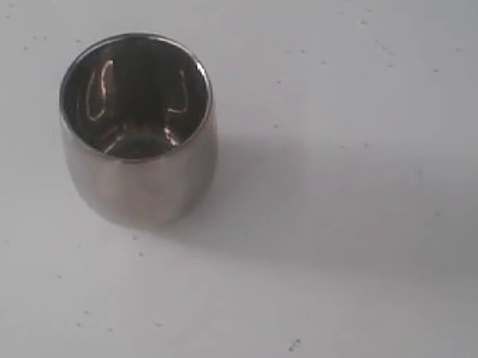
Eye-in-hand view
The small steel cup @ (x=136, y=95) width? Roughly 2.6 inches.
I'd like the distance from the camera to the small steel cup @ (x=136, y=95). Roughly 13.4 inches.
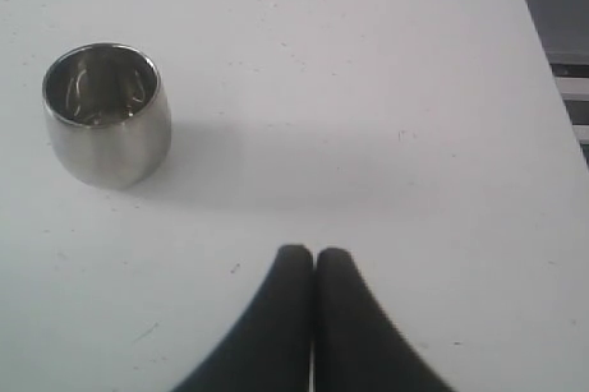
I'd like the distance from the camera to the small steel cup @ (x=102, y=90). Roughly 16.3 inches.
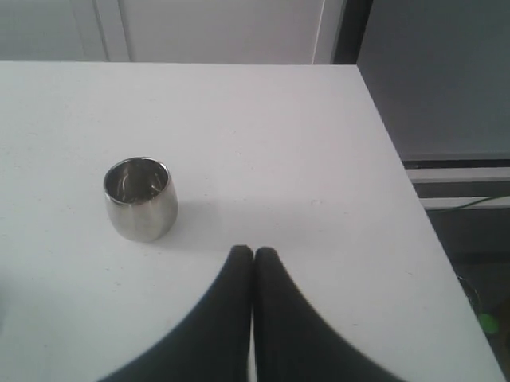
I'd like the distance from the camera to the small steel cup @ (x=139, y=185). Roughly 17.7 inches.
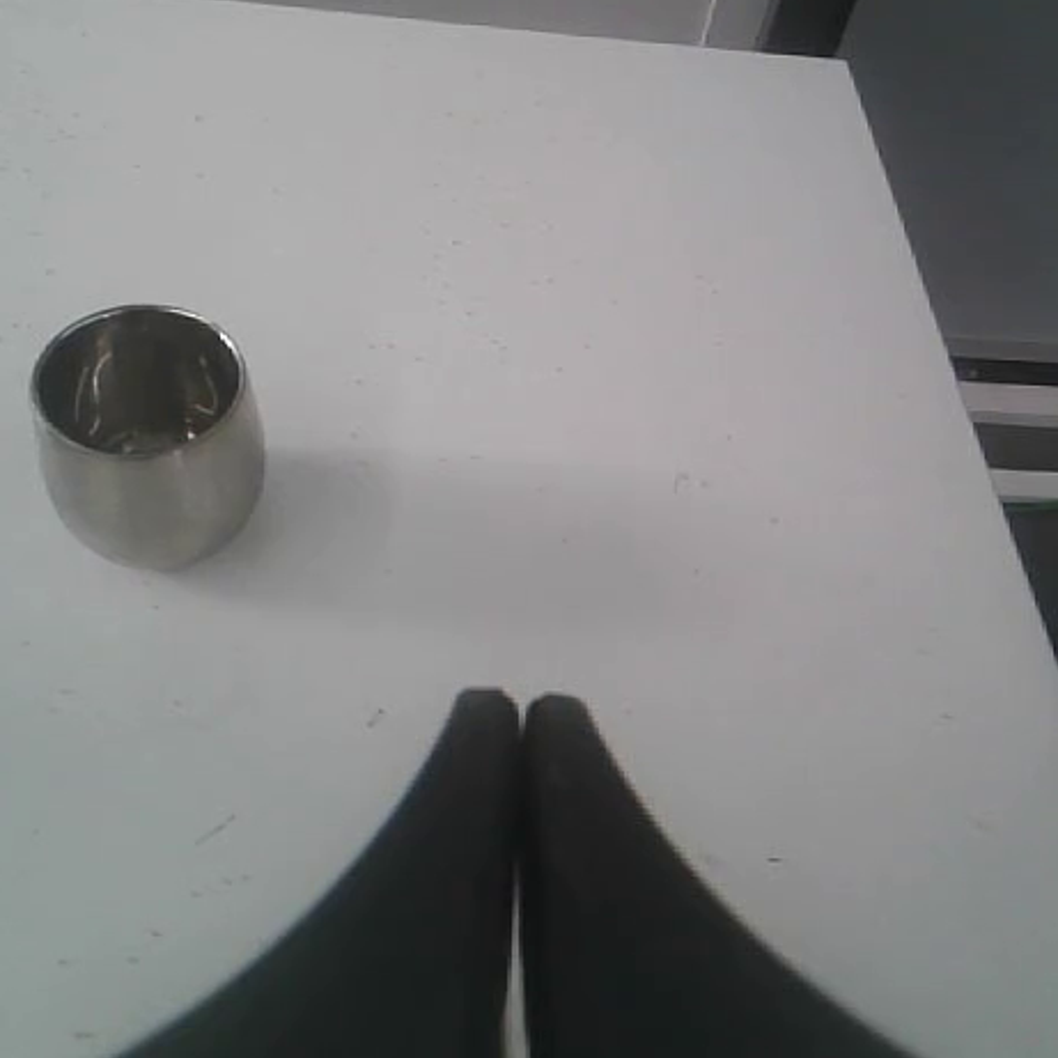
I'd like the distance from the camera to the small steel cup @ (x=150, y=366). Roughly 16.0 inches.
